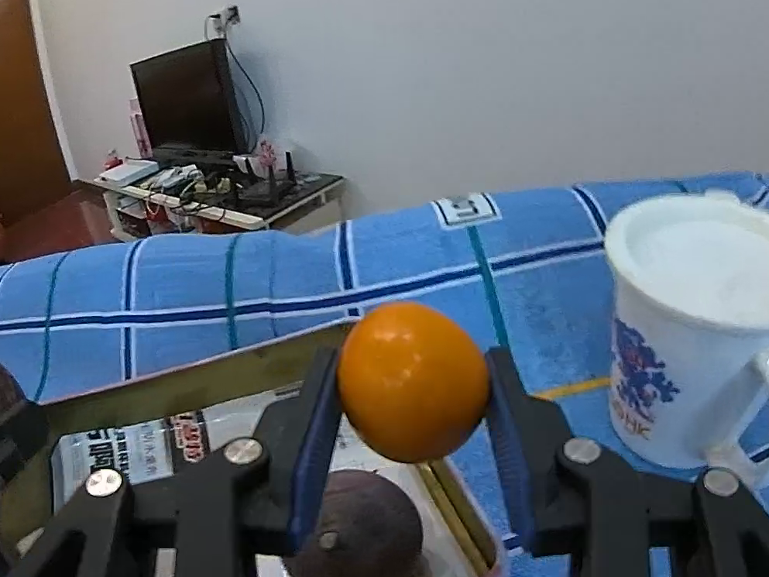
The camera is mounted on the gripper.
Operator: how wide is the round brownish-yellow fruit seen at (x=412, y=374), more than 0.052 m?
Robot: No
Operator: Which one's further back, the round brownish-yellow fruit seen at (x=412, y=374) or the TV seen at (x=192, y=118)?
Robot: TV
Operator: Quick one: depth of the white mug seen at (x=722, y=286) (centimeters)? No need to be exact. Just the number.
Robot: 14
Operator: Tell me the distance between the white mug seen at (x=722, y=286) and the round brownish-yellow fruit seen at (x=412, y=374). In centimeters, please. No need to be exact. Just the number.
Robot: 12
